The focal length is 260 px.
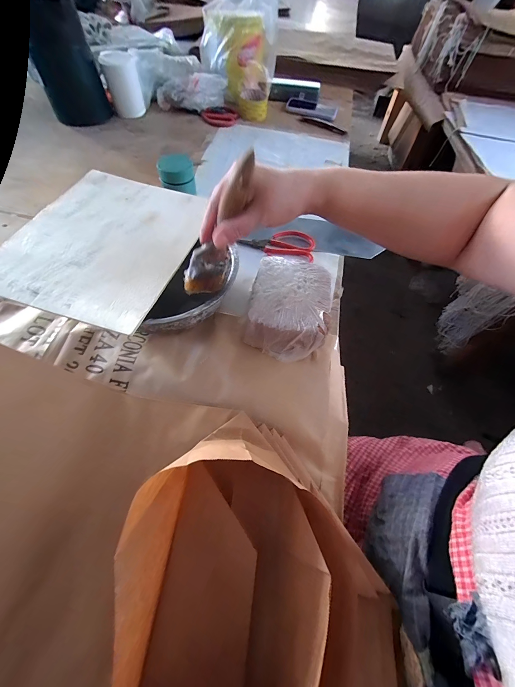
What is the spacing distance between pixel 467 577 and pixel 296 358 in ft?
0.86

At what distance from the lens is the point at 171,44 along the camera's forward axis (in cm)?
86.7

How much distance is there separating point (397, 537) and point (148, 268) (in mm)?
436

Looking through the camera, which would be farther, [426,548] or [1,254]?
[1,254]

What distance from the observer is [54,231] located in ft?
1.26

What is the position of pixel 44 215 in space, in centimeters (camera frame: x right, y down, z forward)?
(-32.1, -19.3, 39.8)

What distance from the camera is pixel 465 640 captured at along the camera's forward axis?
0.19 metres

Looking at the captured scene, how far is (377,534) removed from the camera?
0.971ft

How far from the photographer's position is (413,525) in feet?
0.88

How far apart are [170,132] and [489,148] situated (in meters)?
1.30

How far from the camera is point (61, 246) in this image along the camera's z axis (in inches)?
14.57

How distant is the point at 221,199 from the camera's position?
0.840 feet

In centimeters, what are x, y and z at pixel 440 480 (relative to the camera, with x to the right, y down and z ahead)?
(20.9, 15.6, 30.1)

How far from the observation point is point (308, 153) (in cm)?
73.8

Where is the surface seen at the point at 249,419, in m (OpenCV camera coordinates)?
(-0.010, 0.093, 0.322)

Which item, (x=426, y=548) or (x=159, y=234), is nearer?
(x=426, y=548)

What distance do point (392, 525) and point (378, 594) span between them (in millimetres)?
67

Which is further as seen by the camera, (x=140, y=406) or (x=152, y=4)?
(x=152, y=4)

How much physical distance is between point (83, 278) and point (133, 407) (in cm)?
18.0

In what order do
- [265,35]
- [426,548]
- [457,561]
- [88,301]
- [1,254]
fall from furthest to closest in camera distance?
[265,35] > [1,254] > [88,301] > [426,548] > [457,561]

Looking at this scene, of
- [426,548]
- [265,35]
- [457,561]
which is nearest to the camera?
[457,561]

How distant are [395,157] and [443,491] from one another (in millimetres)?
2489

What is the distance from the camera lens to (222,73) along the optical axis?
0.78 metres
